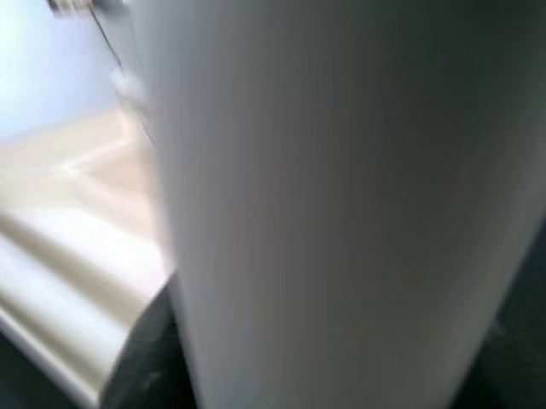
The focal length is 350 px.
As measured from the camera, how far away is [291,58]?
44mm

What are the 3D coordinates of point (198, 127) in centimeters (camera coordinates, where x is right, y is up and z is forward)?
(-1.1, 1.1, 5.2)

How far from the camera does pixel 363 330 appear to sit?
6.0 cm

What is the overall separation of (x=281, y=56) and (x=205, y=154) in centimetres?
1.8

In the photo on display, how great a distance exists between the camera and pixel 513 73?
4.4cm

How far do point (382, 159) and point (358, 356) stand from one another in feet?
0.126

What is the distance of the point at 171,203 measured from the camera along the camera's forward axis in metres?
0.060

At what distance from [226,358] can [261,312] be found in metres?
0.016

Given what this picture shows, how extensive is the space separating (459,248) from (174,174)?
4.7cm

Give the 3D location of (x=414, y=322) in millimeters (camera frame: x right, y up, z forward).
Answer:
(25, -21, 60)

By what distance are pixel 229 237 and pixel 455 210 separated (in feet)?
0.114

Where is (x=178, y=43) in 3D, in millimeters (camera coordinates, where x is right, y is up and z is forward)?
(-13, 22, 48)

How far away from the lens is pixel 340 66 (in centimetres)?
4.3

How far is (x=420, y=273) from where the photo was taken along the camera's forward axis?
55mm

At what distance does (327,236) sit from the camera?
0.170ft

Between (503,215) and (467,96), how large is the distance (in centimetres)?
2.2

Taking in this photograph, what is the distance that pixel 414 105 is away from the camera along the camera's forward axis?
0.144 feet

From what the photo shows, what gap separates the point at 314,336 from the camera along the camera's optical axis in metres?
0.062
